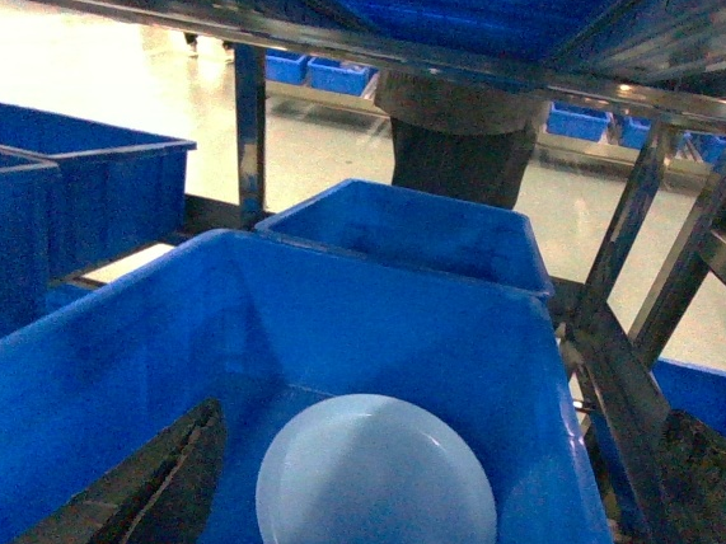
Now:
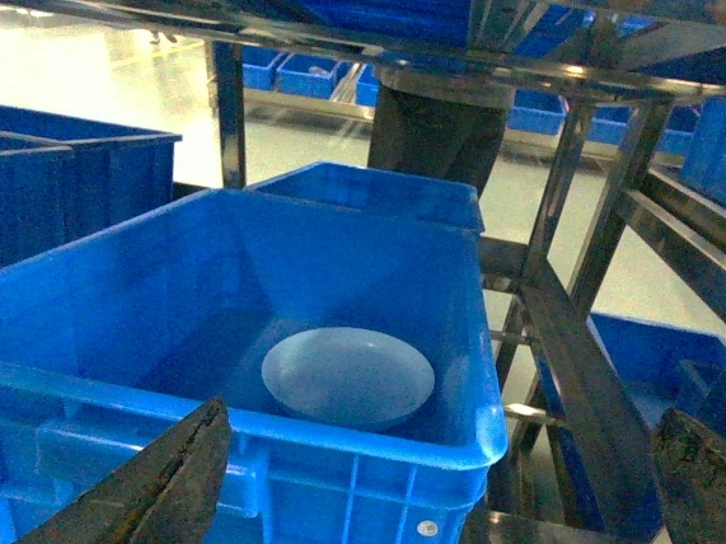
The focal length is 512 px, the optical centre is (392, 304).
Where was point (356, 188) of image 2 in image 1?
[390, 212]
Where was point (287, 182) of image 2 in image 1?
[309, 210]
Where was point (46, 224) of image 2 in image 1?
[24, 254]
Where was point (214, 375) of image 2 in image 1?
hidden
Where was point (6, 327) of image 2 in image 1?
out of view
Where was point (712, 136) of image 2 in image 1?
out of view
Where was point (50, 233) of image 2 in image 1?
[29, 263]
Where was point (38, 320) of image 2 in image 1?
out of view
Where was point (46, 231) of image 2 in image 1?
[24, 262]
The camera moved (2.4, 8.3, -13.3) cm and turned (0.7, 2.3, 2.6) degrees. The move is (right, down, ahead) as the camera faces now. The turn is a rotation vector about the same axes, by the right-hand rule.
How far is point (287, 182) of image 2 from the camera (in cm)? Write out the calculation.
In image 1: (309, 210)
Lens distortion: small
Corrected for the turn = (309, 210) rotated by (-0.7, -2.3, -2.6) degrees = (284, 220)
Shift in y = 220 − 182 = 38 px
Pixels from centre = 220 − 304 = -84 px
Depth = (focal length × move down − pixels from centre × move ahead) / shift = (512 × 8.3 − (-84) × (-13.3)) / 38 = (4249.6 − 1117.2) / 38 = 3132.4 / 38 = 82.4 cm
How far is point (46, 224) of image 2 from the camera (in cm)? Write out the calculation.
In image 1: (24, 254)
Lens distortion: small
Corrected for the turn = (24, 254) rotated by (-0.7, -2.3, -2.6) degrees = (-10, 277)
Shift in x = -10 − 46 = -56 px
Pixels from centre = -10 − 392 = -402 px
Depth = (focal length × move right − pixels from centre × move ahead) / shift = (512 × 2.4 − (-402) × (-13.3)) / (-56) = (1228.8 − 5346.6) / (-56) = -4117.8 / (-56) = 73.5 cm
